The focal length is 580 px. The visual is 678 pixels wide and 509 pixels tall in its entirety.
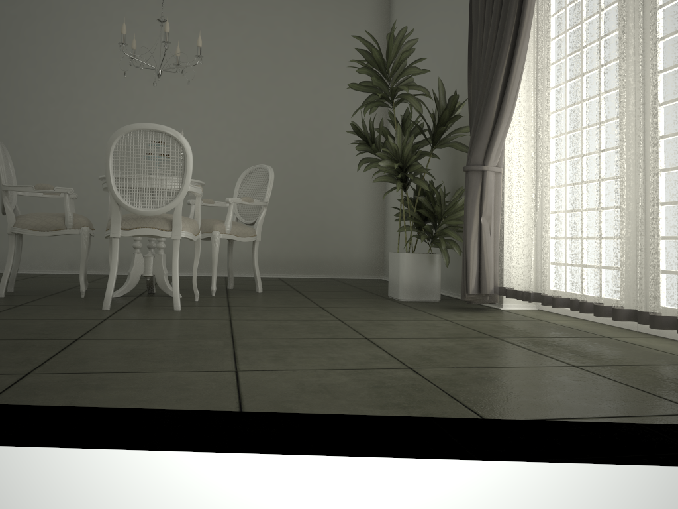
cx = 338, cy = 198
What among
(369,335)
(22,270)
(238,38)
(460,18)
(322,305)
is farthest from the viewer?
(238,38)

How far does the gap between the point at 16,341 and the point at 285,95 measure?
16.2 ft

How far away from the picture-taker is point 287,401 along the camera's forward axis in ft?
5.02

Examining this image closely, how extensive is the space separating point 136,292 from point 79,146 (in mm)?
2668

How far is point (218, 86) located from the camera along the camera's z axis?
668 centimetres

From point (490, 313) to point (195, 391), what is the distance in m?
2.47

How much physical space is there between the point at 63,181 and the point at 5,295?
102 inches

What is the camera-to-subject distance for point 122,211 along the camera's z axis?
6.38 metres

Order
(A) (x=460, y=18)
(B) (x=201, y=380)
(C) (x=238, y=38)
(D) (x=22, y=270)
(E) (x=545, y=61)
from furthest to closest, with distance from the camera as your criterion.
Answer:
(C) (x=238, y=38) > (D) (x=22, y=270) > (A) (x=460, y=18) > (E) (x=545, y=61) > (B) (x=201, y=380)

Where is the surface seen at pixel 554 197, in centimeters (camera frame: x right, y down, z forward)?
(119, -1, 323)

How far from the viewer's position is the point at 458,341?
101 inches

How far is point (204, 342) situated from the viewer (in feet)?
7.74

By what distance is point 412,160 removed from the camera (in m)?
4.19

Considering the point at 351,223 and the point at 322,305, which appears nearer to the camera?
the point at 322,305

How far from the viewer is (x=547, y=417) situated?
1455 millimetres

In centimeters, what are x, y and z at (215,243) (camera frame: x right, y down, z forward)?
(-91, 33, 431)

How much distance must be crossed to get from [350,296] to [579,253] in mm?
1953

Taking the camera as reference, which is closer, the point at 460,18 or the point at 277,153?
the point at 460,18

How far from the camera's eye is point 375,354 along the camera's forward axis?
221 centimetres

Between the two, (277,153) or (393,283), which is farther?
(277,153)

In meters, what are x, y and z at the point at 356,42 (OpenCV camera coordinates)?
(0.21, -1.88, 7.03)

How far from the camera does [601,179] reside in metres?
2.85

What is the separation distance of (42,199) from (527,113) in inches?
200
